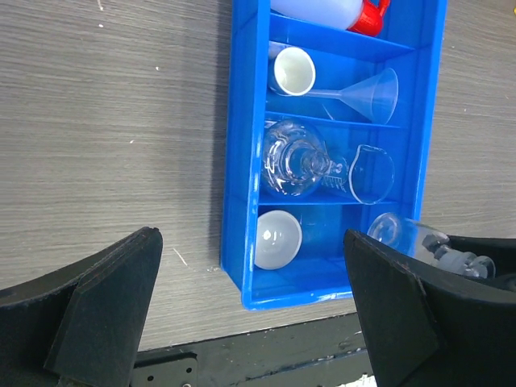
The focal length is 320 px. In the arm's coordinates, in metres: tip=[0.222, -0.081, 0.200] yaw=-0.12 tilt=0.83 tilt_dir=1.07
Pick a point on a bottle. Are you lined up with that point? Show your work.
Bottle: at (296, 161)
Spot straight below the gripper: (183, 192)
Offset right in the picture ≈ 0.095 m
Offset up in the picture ≈ 0.032 m
Picture right, in the arm's axes = (cos(yaw), sin(yaw)) = (cos(-0.12), sin(-0.12)) = (0.993, -0.120)
Picture up, in the arm's axes = (-sin(yaw), cos(yaw)) = (0.120, 0.993)
Move = offset right × picture right + offset up × picture up = 0.095 × (0.993, -0.120) + 0.032 × (0.120, 0.993) = (0.098, 0.020) m
Goal = tip + move = (0.222, -0.081) + (0.098, 0.020) = (0.320, -0.061) m
Length of the move = √(0.098² + 0.020²) = 0.100 m
Lined up (within 0.02 m)? 0.100 ≥ 0.02, so no
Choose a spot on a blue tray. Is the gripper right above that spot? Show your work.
Blue tray: at (347, 56)
Spot straight below the gripper: (183, 192)
Offset right in the picture ≈ 0.189 m
Offset up in the picture ≈ 0.152 m
Picture right, in the arm's axes = (cos(yaw), sin(yaw)) = (cos(-0.12), sin(-0.12)) = (0.993, -0.120)
Picture up, in the arm's axes = (-sin(yaw), cos(yaw)) = (0.120, 0.993)
Move = offset right × picture right + offset up × picture up = 0.189 × (0.993, -0.120) + 0.152 × (0.120, 0.993) = (0.206, 0.128) m
Goal = tip + move = (0.222, -0.081) + (0.206, 0.128) = (0.428, 0.047) m
Length of the move = √(0.206² + 0.128²) = 0.243 m
Lined up (within 0.02 m)? 0.243 ≥ 0.02, so no
